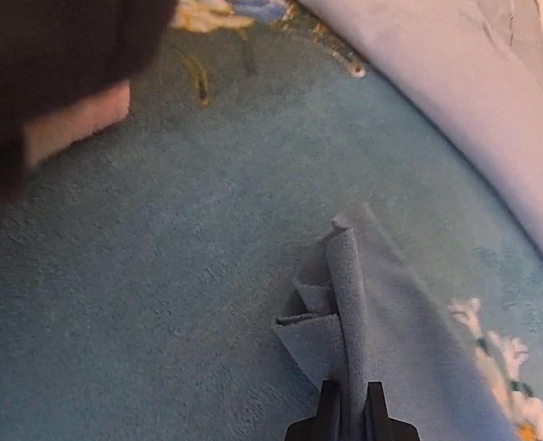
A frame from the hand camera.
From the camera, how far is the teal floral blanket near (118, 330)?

Roughly 0.125 metres from the viewpoint.

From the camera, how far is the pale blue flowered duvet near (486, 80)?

Roughly 0.302 metres from the viewpoint.

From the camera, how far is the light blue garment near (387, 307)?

Roughly 0.172 metres from the viewpoint.

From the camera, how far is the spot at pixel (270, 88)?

Roughly 0.238 metres from the viewpoint.

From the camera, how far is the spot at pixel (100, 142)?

Roughly 0.167 metres from the viewpoint.

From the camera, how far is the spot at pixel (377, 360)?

Roughly 0.154 metres from the viewpoint.

